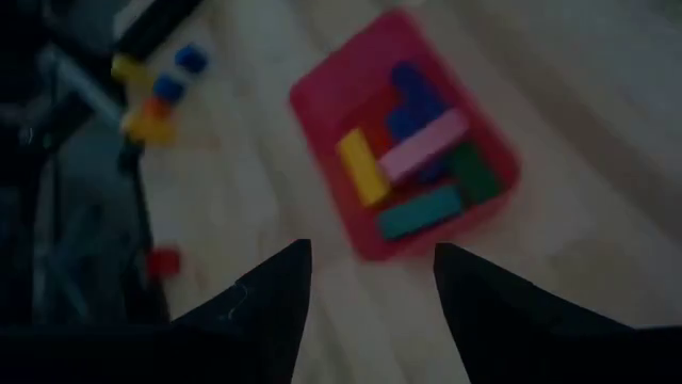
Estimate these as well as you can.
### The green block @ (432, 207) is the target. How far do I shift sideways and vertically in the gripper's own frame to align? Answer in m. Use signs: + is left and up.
(-0.060, -0.053)

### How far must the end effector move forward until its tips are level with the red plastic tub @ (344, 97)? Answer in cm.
26.0

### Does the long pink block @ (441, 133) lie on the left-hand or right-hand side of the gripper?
right

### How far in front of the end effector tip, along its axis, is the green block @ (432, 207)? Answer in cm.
16.3

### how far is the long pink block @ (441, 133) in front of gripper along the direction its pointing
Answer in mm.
182

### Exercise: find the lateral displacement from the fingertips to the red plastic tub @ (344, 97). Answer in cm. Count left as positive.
1.1

